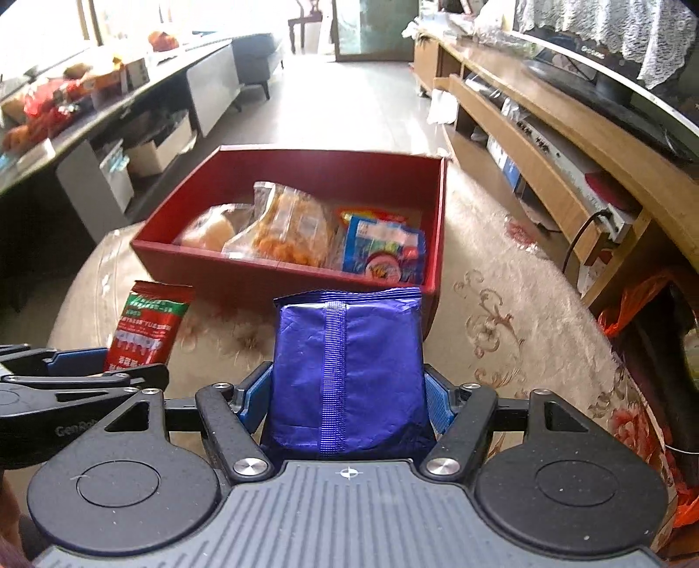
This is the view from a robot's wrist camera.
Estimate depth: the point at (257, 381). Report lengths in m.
0.111 meters
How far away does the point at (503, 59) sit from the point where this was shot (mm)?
605 millimeters
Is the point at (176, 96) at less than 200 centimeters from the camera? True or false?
True
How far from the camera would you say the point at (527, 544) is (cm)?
3.4 centimeters
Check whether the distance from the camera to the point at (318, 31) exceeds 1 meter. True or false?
True
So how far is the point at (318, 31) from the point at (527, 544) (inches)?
131.9 inches
